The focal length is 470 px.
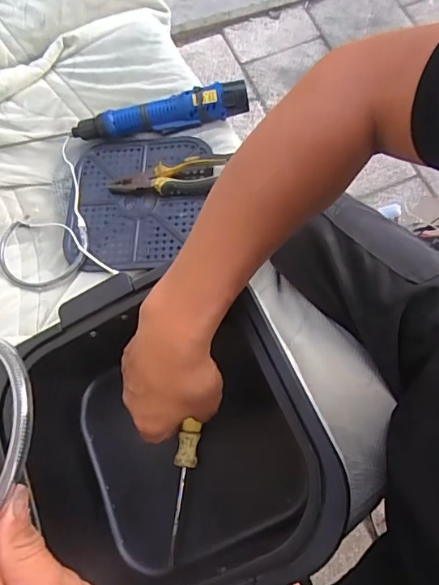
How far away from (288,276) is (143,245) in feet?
0.716

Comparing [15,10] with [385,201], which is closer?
[15,10]

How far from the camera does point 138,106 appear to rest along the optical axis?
710 millimetres

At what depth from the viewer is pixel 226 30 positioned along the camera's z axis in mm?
1258

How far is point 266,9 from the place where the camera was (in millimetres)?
1272

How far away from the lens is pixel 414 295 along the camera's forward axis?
50.7cm

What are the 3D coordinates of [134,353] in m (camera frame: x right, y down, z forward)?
(-0.069, 0.050, 0.383)

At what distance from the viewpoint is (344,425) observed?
509mm

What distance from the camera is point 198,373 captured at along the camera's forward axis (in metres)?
0.374

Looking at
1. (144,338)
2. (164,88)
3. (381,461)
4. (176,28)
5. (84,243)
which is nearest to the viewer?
(144,338)

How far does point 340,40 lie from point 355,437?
1.177m

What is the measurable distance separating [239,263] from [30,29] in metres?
0.670

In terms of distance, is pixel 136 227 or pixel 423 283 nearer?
pixel 423 283

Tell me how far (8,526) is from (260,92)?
1.173m

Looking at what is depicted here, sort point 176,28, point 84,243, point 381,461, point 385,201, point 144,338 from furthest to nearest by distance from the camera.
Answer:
point 176,28 → point 385,201 → point 84,243 → point 381,461 → point 144,338

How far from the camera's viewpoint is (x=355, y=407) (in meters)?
0.513

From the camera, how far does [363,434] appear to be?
0.511m

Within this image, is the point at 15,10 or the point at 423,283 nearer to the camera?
the point at 423,283

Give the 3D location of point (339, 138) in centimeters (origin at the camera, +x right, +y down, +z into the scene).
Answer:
(8.2, -10.6, 32.3)

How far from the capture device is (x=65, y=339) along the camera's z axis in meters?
0.444

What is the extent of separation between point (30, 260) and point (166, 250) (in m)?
0.203

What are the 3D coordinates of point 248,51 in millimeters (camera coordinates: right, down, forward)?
(76, -638, 1247)

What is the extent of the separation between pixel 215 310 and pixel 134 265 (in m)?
0.321
